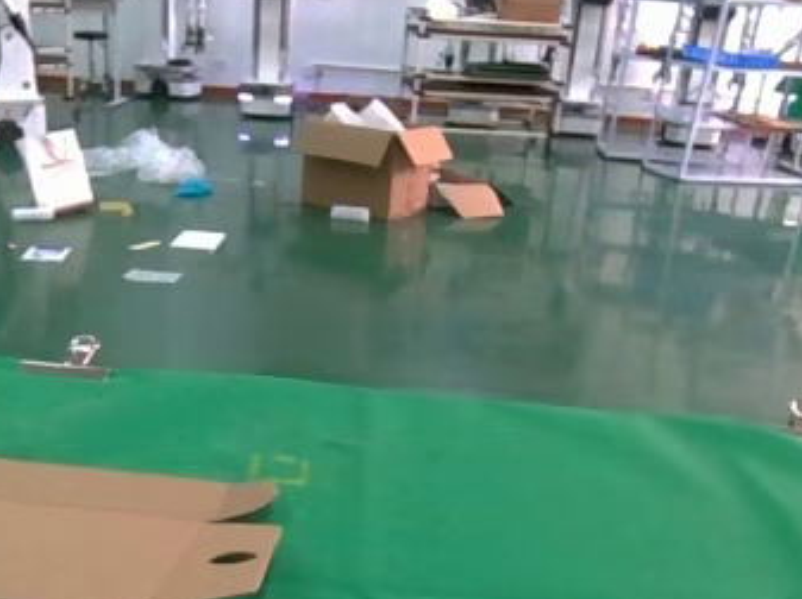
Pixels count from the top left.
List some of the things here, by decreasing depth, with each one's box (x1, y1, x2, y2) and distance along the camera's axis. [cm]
1. metal rack cart: [402, 10, 571, 138], 525.7 cm
2. clear plastic bag: [83, 128, 205, 185], 464.5 cm
3. small brown cardboard piece: [433, 181, 505, 221], 423.9 cm
4. small brown cardboard piece: [295, 116, 452, 221], 403.2 cm

